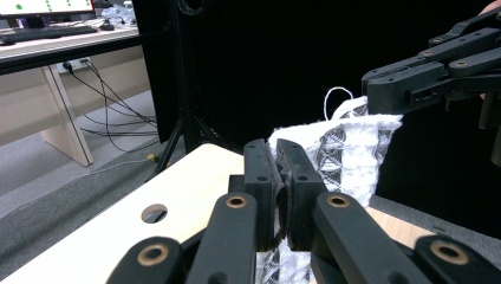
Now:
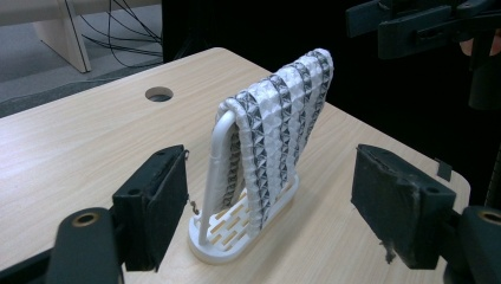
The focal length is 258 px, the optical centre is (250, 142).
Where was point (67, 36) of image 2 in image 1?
[69, 135]
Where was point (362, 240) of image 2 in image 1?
out of view
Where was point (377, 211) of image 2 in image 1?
on the gripper
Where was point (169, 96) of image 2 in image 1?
[163, 210]
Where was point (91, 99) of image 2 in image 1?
[92, 234]
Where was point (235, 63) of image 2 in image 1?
[223, 158]
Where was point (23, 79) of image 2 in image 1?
[29, 184]
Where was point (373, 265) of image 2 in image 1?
out of view
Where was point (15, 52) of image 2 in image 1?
[23, 158]
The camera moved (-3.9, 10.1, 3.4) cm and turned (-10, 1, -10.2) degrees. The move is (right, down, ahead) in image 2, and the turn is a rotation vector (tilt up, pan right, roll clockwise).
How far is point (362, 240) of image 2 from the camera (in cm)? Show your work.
In image 1: out of view, so can't triangulate
Depth by eye ≈ 32.0 cm
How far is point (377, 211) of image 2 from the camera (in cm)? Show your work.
In image 1: it moves with the camera, so can't triangulate
Depth by eye ≈ 8.5 cm
